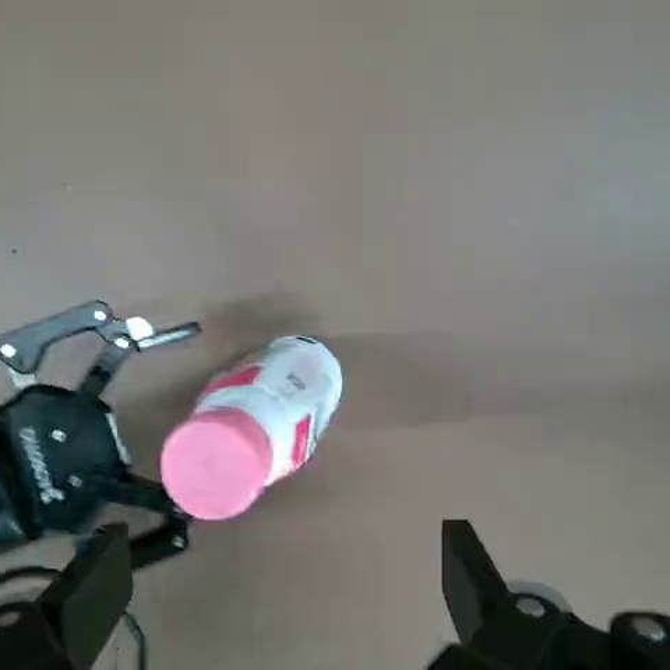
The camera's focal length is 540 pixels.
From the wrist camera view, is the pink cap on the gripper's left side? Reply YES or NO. YES.
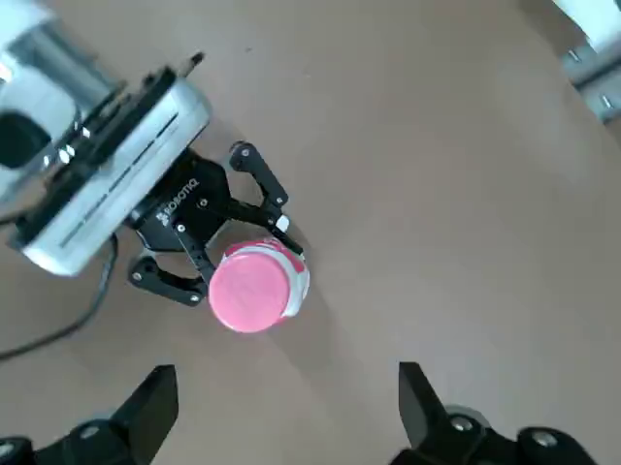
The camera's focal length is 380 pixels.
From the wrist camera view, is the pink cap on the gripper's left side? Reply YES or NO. YES.
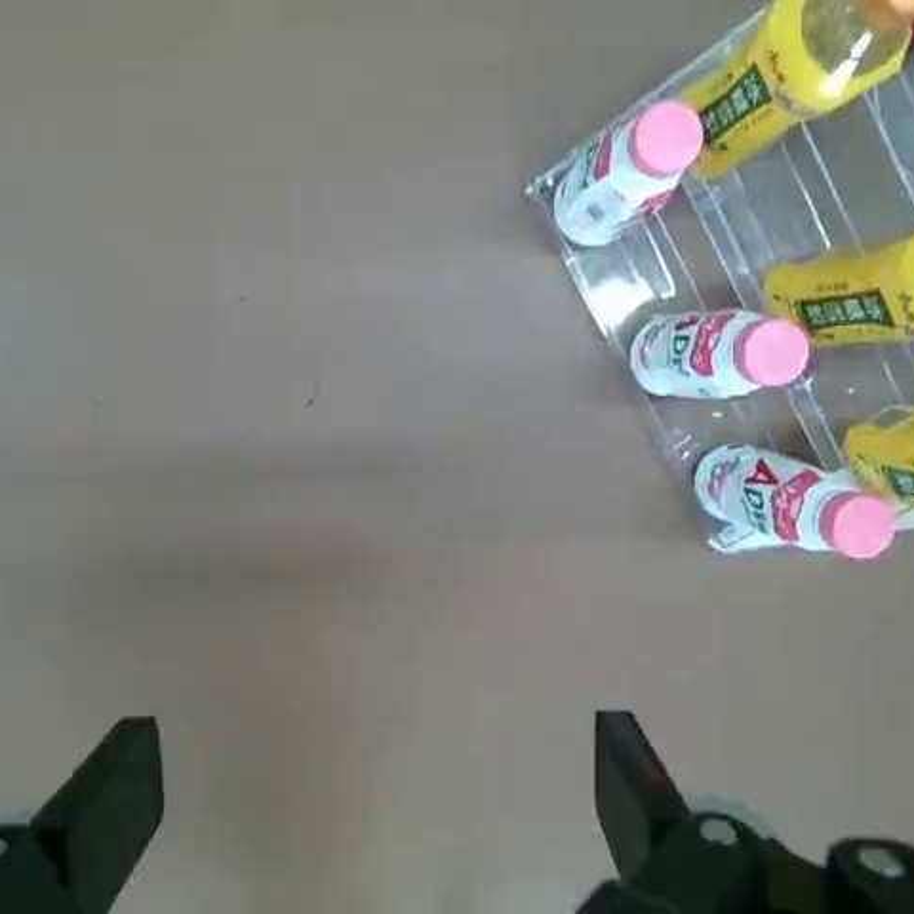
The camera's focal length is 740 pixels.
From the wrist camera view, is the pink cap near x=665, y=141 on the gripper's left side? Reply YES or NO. NO.
